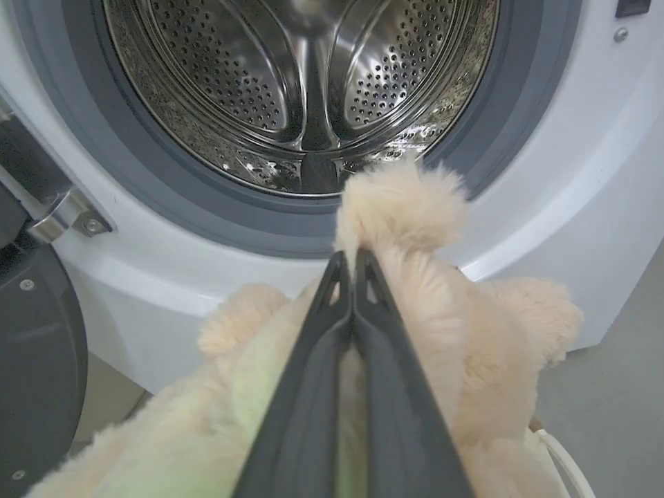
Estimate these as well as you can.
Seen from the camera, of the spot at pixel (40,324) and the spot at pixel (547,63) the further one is the spot at pixel (40,324).
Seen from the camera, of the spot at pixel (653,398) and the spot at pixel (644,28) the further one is the spot at pixel (653,398).
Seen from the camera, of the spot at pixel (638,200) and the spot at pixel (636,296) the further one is the spot at pixel (636,296).
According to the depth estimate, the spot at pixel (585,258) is 322 mm from the camera.
